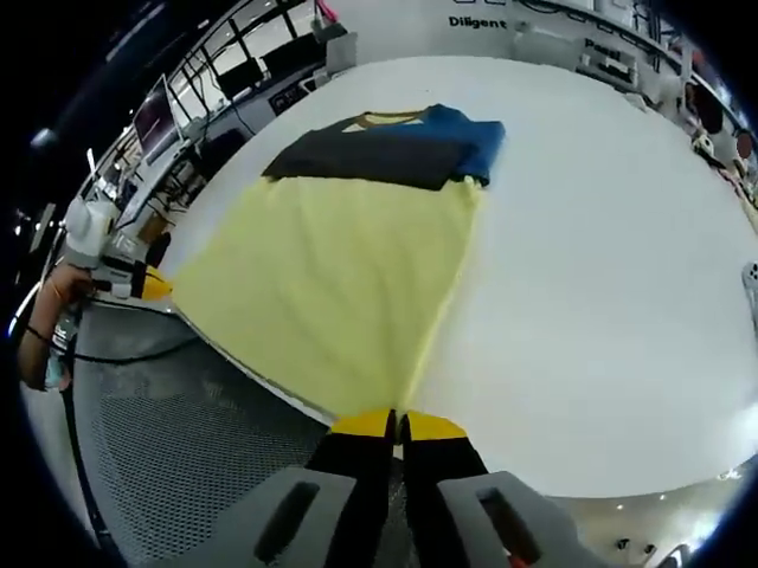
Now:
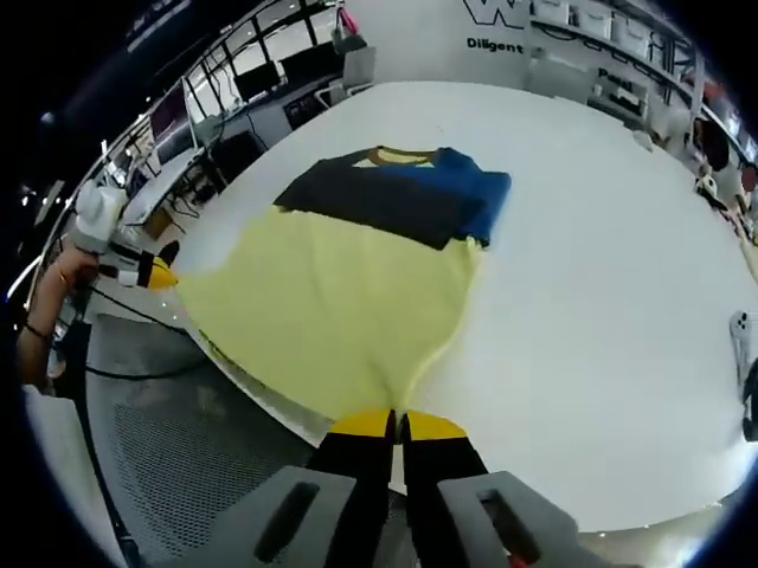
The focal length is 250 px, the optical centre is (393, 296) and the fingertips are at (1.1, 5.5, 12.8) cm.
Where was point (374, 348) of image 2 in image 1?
[371, 303]
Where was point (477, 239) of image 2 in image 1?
[475, 178]
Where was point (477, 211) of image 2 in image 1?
[472, 153]
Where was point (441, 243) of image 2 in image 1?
[437, 184]
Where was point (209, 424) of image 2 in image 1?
[198, 407]
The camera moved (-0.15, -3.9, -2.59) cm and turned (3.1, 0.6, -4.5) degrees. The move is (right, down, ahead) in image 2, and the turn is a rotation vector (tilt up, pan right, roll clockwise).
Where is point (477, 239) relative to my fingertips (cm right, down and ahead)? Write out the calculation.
Match in image 1: (475, 178)
Lens distortion: too large to triangulate
Estimated depth ~ 26.2 cm
Right of the camera ~ 9.3 cm
Down from the camera ~ -6.3 cm
From the fingertips = (right, down, depth) - fingertips = (9.3, -6.3, 26.2) - (1.1, 5.5, 12.8) = (8.2, -11.8, 13.4) cm
If I closed now, would that point be between the fingertips? no
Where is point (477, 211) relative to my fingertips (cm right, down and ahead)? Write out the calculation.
Match in image 1: (472, 153)
Lens distortion: too large to triangulate
Estimated depth ~ 27.7 cm
Right of the camera ~ 10.2 cm
Down from the camera ~ -10.3 cm
From the fingertips = (right, down, depth) - fingertips = (10.2, -10.3, 27.7) - (1.1, 5.5, 12.8) = (9.1, -15.8, 14.9) cm
If I closed now, would that point be between the fingertips? no
